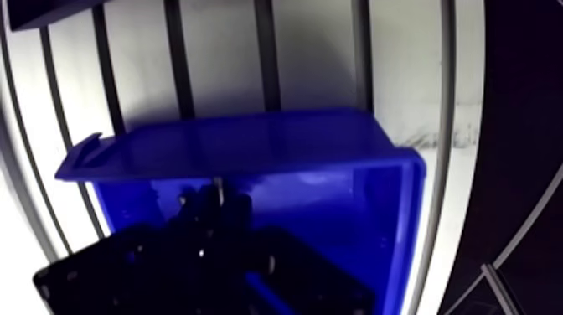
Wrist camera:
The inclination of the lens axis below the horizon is 67 degrees.
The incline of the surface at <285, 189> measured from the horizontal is 3 degrees.
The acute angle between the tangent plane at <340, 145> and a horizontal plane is 89 degrees.
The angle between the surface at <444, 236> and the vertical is 90 degrees.
